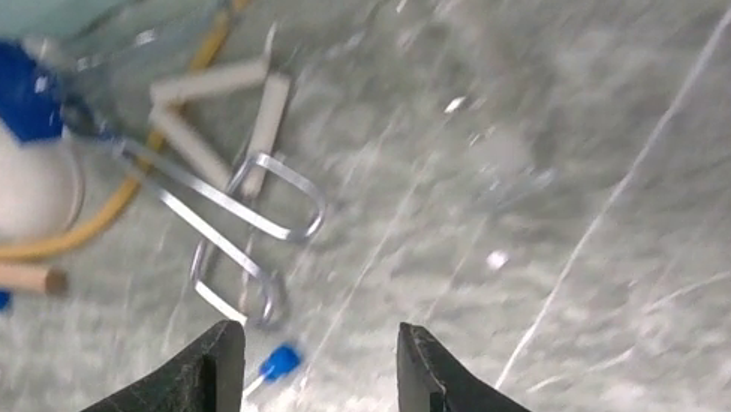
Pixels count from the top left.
In a top-to-bottom list of what's in the photo, would the blue cap near (14, 83) be placed ahead of the white ball near (27, 182)?
A. yes B. no

A. yes

To get rid of the blue cap near (14, 83) with a single half-width crop, which side should I cut away, right or left?
A. left B. right

A. left

To blur out the blue cap near (14, 83) for privacy, which half of the image can stay sharp, left or right?
A. left B. right

B. right

If you index the photo as a matrix with rows counted from the top, does the blue cap near (14, 83) sit in a later row than the white ball near (27, 182)?
A. yes B. no

B. no

